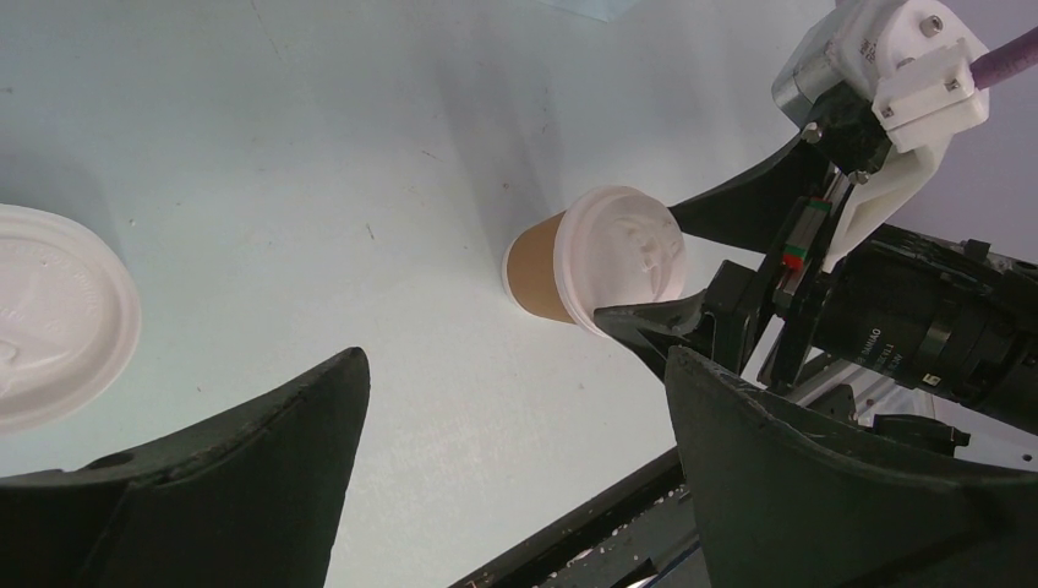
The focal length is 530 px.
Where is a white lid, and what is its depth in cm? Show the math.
Pixel: (70, 303)
Endpoints: (70, 221), (70, 412)
Span in pixels = 412 − 221 = 191 px
True span ≈ 8.1 cm
Depth = focal length × true span ÷ span in pixels = 530 × 8.1 ÷ 191 = 22.5 cm
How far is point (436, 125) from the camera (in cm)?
35.1
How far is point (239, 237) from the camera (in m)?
0.288
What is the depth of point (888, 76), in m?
0.141
